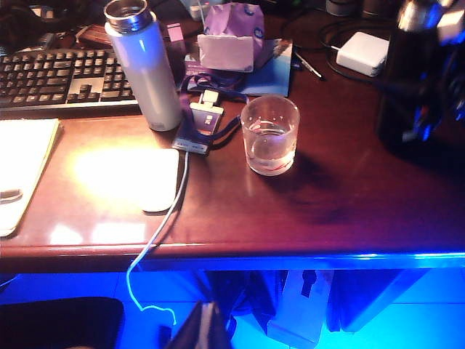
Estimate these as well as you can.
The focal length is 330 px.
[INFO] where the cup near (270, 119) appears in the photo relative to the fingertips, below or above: above
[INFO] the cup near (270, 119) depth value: 488 mm
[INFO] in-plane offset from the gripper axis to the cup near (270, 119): right: 53 mm, then down: 85 mm
